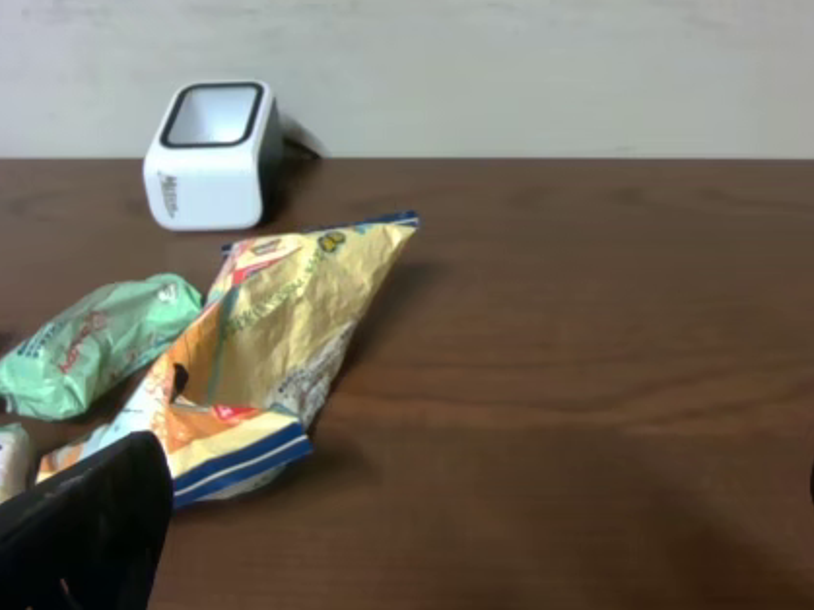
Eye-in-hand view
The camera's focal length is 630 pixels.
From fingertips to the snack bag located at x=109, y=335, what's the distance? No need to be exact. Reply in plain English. roughly 13 inches
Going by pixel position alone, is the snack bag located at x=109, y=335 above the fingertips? Yes.
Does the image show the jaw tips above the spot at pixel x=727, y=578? Yes.
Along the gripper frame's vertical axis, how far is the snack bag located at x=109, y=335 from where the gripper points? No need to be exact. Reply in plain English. Move the gripper 4 inches down.
